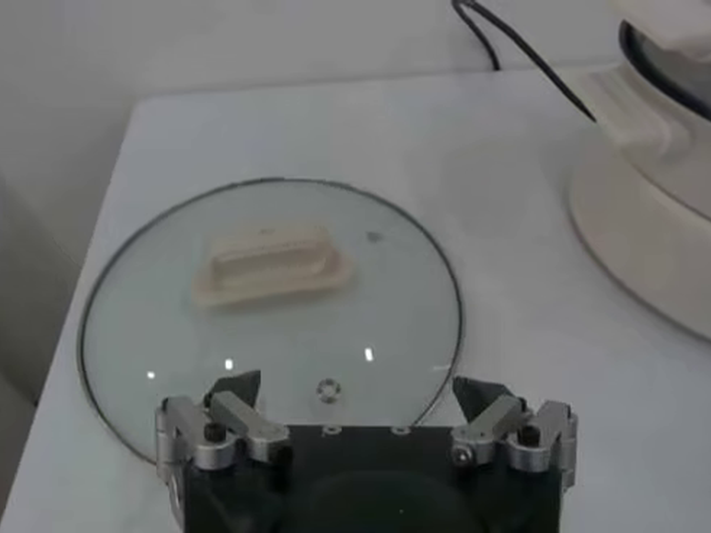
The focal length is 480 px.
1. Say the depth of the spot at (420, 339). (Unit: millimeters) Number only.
333
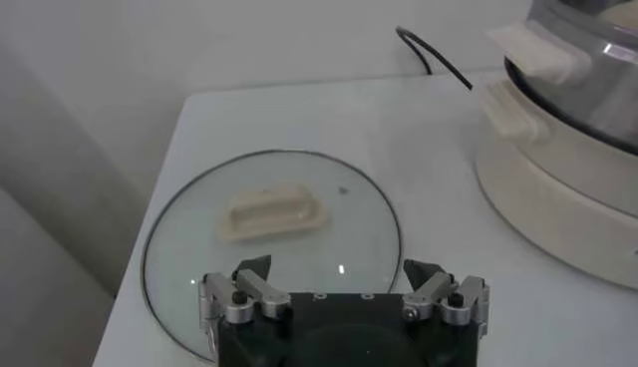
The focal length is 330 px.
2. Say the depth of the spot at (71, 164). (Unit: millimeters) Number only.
654
